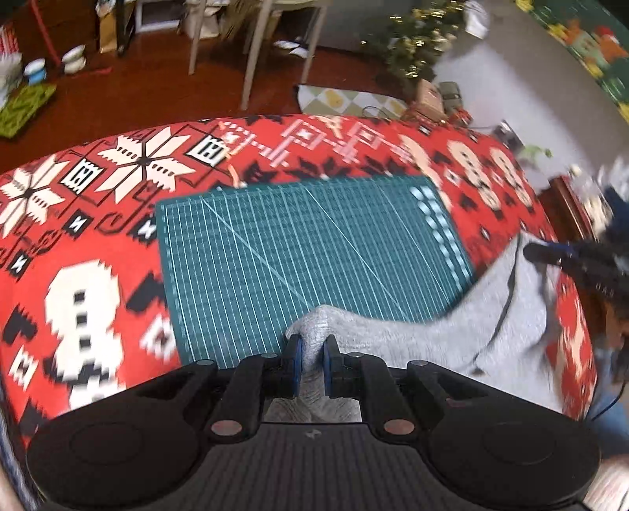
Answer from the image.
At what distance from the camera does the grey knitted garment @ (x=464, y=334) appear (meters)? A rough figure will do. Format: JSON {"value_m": 0.24}
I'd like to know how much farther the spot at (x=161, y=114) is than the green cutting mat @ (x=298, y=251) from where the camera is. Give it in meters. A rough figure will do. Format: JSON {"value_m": 0.60}
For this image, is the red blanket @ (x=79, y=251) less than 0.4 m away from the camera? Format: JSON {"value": true}
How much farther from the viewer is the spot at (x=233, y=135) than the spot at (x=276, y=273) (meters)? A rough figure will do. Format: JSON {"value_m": 0.04}
